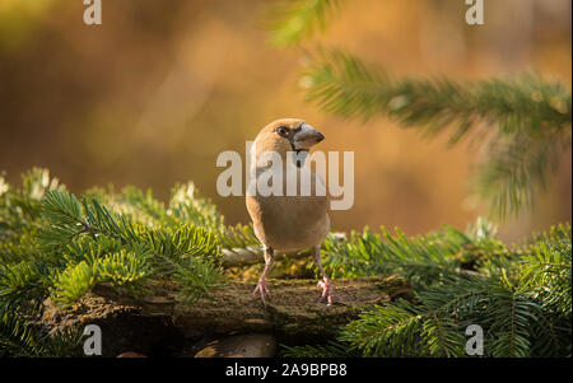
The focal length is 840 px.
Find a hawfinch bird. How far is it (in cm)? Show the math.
Pixel: (289, 208)
Edge pixels: (283, 120), (321, 299)
Size in pixels = sqrt((321 - 283)^2 + (299 - 120)^2) = 183 px
Real size: about 15.5 cm
Depth = focal length * real size / size in pixels = 840 * 15.5 / 183 = 71.1 cm
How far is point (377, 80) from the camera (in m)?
0.82
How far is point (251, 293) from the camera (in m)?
0.67
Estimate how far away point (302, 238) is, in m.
0.71
